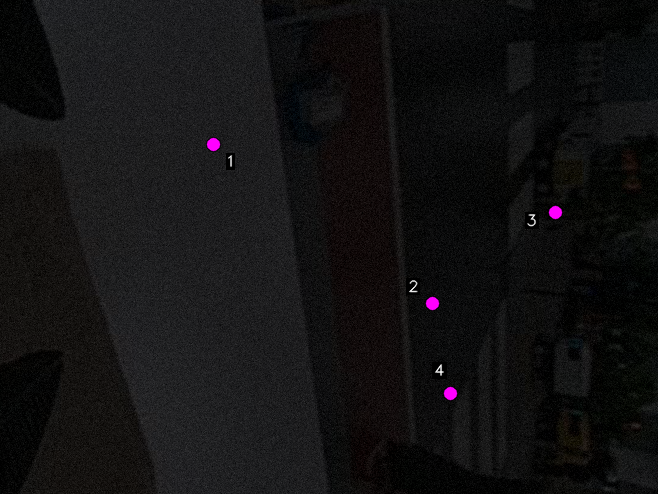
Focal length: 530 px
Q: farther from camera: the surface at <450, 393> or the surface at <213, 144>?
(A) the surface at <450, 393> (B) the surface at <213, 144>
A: A
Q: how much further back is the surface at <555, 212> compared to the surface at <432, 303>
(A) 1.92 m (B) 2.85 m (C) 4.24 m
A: C
